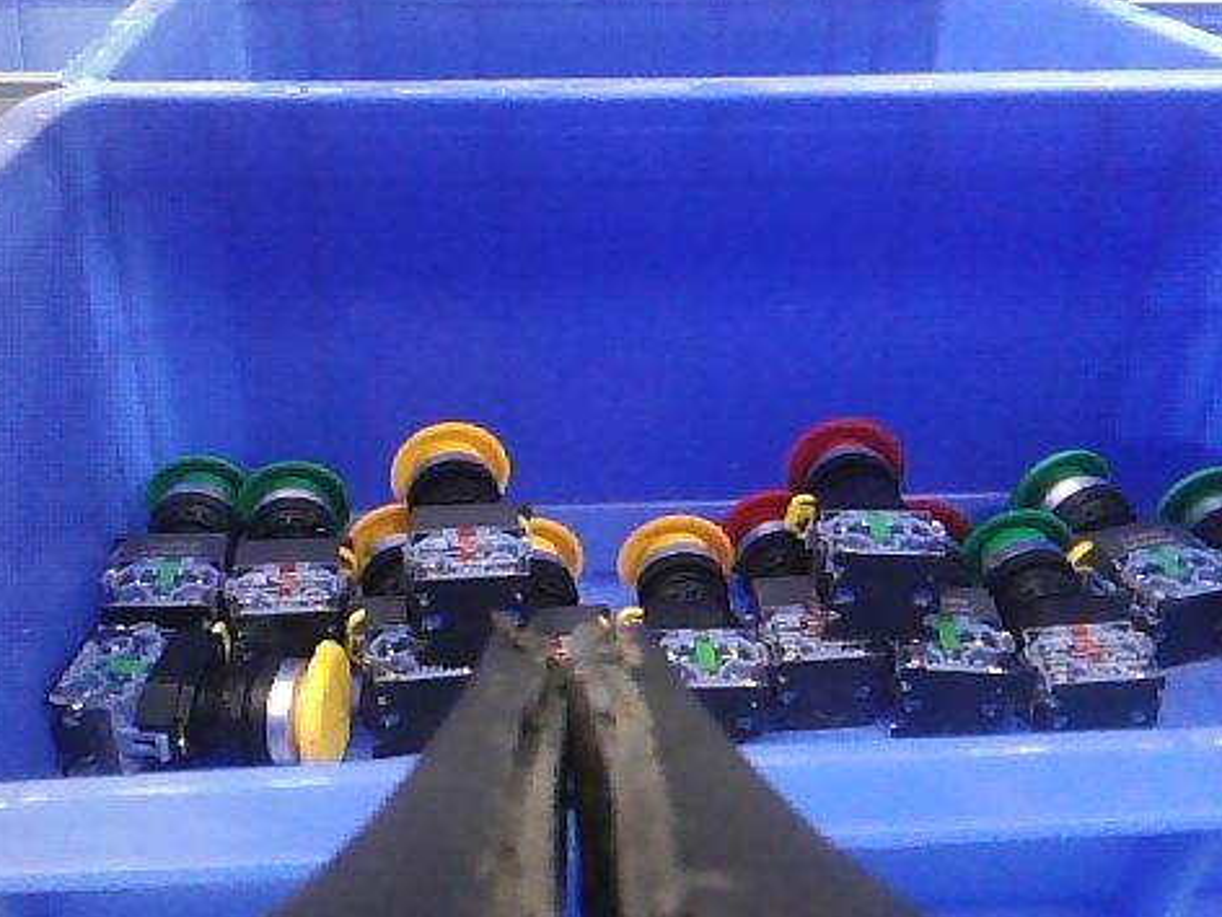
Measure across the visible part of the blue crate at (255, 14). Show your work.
True size ≈ 42.4 cm
Edge pixels: (119, 15), (1129, 8)
Size in the image = √((1129 - 119)² + (15 - 8)²) = 1010 px
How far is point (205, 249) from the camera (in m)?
0.419
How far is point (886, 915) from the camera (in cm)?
6.8
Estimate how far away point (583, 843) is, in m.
0.109
